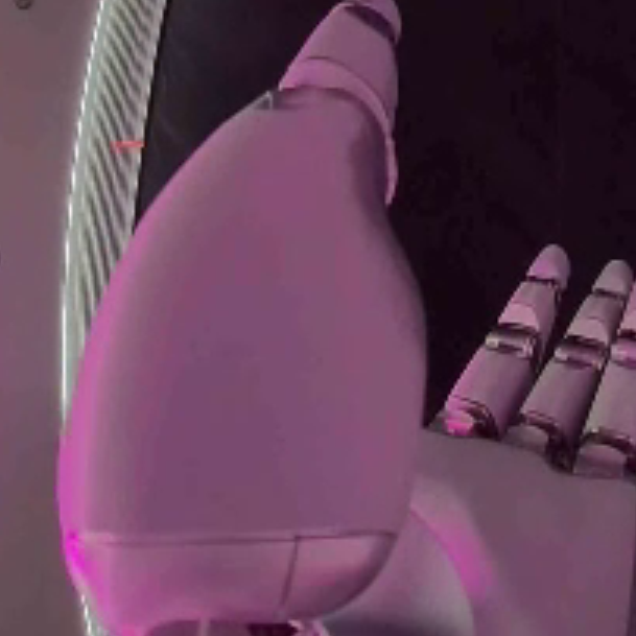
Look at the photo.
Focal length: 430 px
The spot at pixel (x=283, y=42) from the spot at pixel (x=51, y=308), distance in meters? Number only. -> 0.949
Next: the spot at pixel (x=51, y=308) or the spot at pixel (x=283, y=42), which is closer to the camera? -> spot at pixel (x=283, y=42)
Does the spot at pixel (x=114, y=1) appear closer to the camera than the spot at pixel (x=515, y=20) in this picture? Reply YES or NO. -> NO
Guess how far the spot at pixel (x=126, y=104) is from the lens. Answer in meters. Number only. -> 1.191
